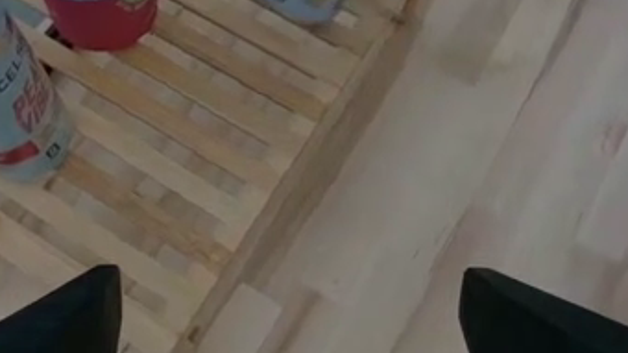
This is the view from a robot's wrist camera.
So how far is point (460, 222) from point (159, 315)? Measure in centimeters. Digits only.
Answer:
30.6
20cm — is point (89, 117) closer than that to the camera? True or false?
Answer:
False
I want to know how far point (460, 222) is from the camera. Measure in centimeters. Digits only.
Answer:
53.5
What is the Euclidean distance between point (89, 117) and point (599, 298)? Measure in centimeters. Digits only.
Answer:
43.8
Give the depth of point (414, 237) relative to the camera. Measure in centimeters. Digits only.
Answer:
52.5
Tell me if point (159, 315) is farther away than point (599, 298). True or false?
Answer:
False
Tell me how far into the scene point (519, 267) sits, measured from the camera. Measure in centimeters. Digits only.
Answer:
52.9
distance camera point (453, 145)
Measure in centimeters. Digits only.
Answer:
55.9
